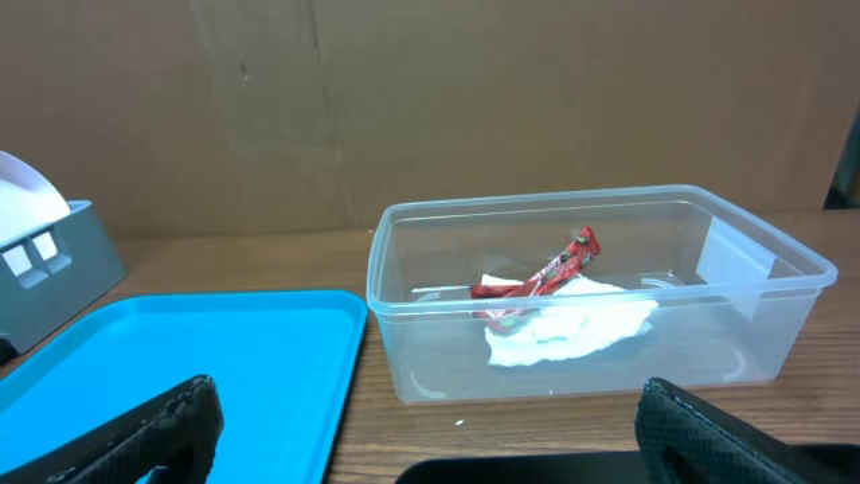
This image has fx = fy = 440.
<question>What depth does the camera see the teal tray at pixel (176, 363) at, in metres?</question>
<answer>Its depth is about 0.397 metres.</answer>
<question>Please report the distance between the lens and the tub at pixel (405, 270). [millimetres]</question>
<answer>I'd say 465 millimetres.</answer>
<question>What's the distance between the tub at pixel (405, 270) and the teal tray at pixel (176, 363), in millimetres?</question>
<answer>About 232 millimetres apart.</answer>
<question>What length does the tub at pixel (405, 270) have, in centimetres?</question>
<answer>Looks like 29.8 centimetres.</answer>
